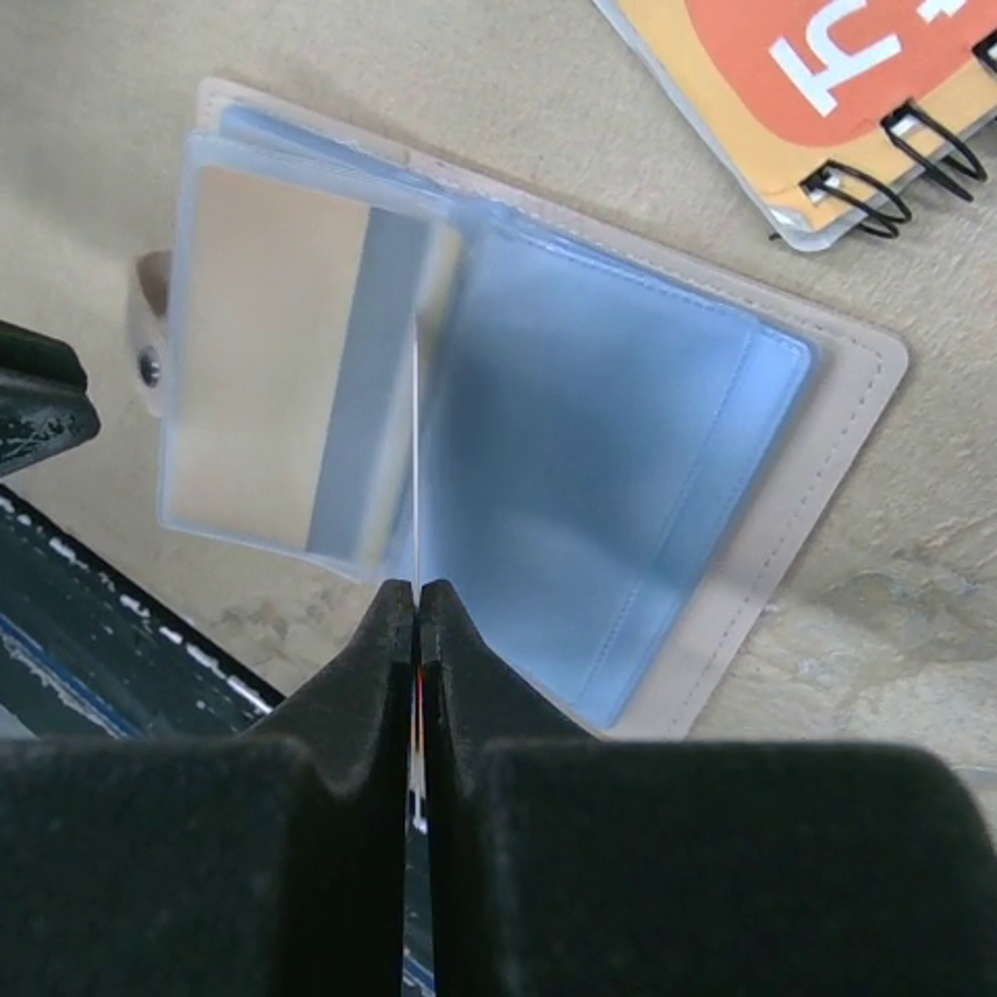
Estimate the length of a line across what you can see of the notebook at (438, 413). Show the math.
Physical size ≈ 14.1 cm
Edges: (166, 307), (793, 552)
Apparent size = √((793 − 166)² + (552 − 307)²) = 673 px
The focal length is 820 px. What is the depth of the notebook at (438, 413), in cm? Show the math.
Depth = focal length × physical size / apparent size = 820 × 14.1 / 673 = 17.2 cm
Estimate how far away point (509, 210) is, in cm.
16.0
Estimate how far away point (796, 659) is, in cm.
16.3
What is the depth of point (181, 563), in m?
0.265
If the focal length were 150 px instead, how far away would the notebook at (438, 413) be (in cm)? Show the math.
Depth = focal length × physical size / apparent size = 150 × 14.1 / 673 = 3.1 cm
